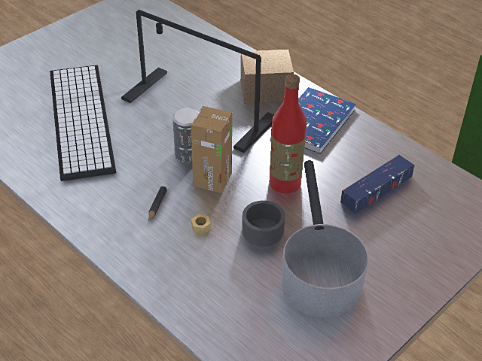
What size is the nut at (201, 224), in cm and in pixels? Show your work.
True size ≈ 4.1 cm
Opposite edges: (191, 224), (210, 224)
Apparent size = 210 - 191 = 19 px
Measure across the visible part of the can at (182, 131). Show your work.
True size ≈ 13.0 cm
Opposite edges: (179, 160), (186, 108)
Apparent size = √((186 - 179)² + (160 - 108)²) = 52 px
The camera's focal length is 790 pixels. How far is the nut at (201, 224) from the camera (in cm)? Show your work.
Depth = focal length · true size / apparent size = 790 · 4.1 / 19 = 170.5 cm
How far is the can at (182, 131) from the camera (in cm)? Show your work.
Depth = focal length · true size / apparent size = 790 · 13.0 / 52 = 197.5 cm
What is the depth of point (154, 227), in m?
1.738
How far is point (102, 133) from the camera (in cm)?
194.1
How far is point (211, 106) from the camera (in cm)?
205.2
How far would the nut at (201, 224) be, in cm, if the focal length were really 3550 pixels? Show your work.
Depth = focal length · true size / apparent size = 3550 · 4.1 / 19 = 766.1 cm
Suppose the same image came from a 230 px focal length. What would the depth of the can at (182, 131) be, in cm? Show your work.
Depth = focal length · true size / apparent size = 230 · 13.0 / 52 = 57.5 cm
